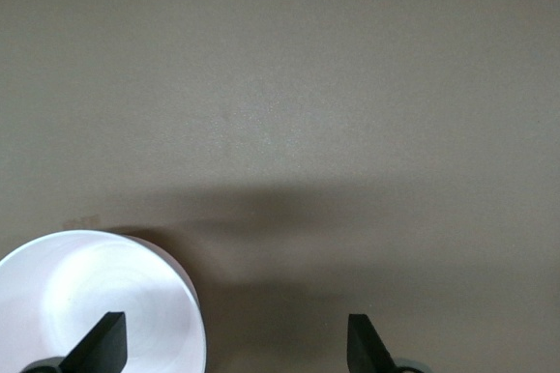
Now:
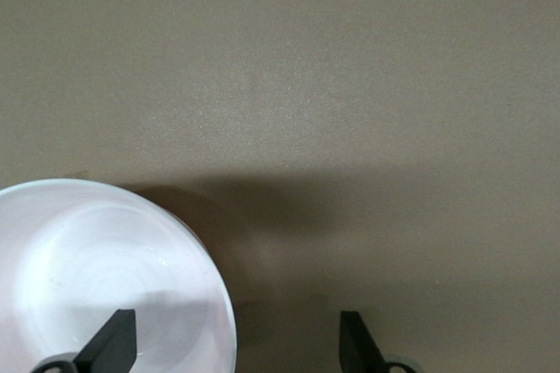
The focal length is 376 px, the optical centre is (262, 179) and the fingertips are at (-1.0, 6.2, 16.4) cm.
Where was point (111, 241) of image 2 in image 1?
[112, 268]
